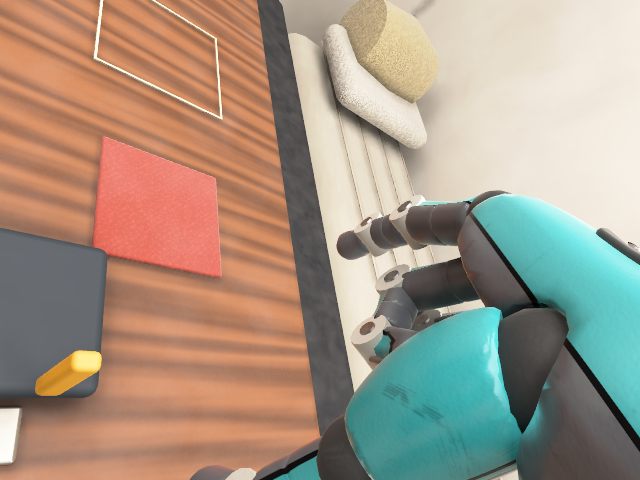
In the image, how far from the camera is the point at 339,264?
1.184 metres

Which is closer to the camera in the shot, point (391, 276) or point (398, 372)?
point (398, 372)

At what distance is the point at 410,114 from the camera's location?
1.659 meters

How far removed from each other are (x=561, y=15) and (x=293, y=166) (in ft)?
3.785

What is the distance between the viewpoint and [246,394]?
0.332 m

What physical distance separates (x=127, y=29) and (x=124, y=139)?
13.2cm

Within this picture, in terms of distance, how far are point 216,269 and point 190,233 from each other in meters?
0.035

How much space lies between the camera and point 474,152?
65.46 inches

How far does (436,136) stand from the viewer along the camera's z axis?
180.5 centimetres

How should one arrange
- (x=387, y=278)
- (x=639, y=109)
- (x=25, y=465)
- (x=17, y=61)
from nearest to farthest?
(x=387, y=278), (x=25, y=465), (x=17, y=61), (x=639, y=109)

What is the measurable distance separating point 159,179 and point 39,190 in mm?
88

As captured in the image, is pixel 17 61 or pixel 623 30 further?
pixel 623 30

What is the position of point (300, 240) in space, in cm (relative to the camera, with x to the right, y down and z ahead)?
(-4.4, 0.1, 101.5)

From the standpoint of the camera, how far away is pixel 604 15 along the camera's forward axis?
1439 mm

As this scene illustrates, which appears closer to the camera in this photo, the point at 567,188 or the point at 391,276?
the point at 391,276

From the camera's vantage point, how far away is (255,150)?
18.57 inches

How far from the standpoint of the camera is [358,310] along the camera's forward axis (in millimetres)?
1131

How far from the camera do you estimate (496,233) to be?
73 mm

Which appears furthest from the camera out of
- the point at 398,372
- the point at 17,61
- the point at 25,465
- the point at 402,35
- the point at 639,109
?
the point at 402,35

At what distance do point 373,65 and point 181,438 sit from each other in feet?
4.769

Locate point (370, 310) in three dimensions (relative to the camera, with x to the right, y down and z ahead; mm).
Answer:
(130, 182, 1156)

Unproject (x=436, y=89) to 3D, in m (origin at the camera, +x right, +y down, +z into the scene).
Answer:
(0.485, -0.626, 1.862)

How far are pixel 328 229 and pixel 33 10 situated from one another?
931mm
